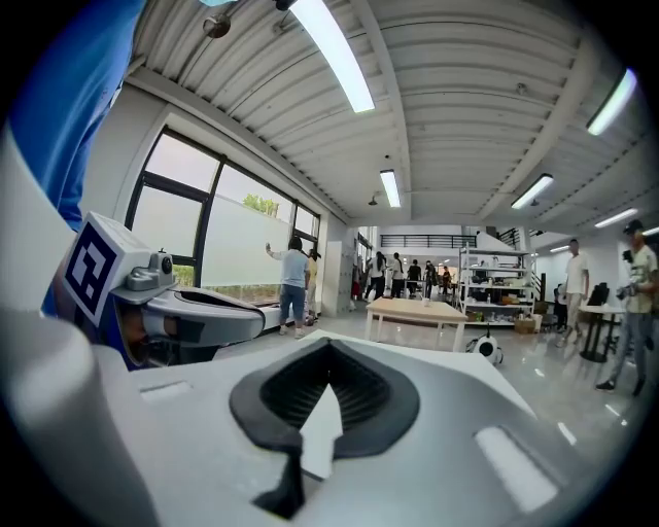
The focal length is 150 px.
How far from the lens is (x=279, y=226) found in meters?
2.862

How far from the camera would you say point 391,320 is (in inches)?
139.45

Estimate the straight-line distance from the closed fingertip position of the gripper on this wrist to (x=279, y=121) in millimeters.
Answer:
2348

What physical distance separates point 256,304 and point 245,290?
33.5 cm

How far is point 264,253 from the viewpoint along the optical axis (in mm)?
2600

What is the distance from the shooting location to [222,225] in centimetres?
190.4

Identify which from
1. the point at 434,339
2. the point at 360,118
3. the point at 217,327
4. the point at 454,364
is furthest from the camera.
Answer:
the point at 434,339

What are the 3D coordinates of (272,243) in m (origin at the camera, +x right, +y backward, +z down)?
(-1.086, -2.748, -0.343)

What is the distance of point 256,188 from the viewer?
7.621 feet

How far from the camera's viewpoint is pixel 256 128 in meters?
1.546

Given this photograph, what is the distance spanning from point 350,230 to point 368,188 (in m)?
2.029

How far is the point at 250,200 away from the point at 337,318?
9.978 ft

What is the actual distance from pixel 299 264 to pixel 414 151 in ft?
7.936

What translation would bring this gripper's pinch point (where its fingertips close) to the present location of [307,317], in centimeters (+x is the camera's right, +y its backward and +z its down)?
(-45.6, -279.3, 102.9)

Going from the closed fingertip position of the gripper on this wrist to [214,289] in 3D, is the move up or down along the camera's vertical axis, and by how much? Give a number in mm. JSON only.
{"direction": "down", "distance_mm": 336}

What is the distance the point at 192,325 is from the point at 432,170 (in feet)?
10.167

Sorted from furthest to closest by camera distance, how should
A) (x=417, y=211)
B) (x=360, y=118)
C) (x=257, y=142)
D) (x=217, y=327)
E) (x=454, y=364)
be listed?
(x=417, y=211) → (x=257, y=142) → (x=360, y=118) → (x=454, y=364) → (x=217, y=327)

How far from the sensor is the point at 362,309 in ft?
14.835

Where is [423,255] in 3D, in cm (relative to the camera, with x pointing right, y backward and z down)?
(320.6, -491.4, -21.5)

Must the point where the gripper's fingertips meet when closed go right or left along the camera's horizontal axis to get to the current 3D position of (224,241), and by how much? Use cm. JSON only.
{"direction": "left", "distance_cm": 150.9}

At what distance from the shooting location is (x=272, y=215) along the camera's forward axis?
2686mm

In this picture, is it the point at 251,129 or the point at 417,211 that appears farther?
the point at 417,211

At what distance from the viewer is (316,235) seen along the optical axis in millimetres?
3850

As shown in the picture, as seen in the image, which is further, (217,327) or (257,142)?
(257,142)

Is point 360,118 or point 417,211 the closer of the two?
point 360,118

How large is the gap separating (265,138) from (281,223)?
152.5cm

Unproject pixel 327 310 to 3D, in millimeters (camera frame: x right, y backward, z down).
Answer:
(-77, -3575, 1147)
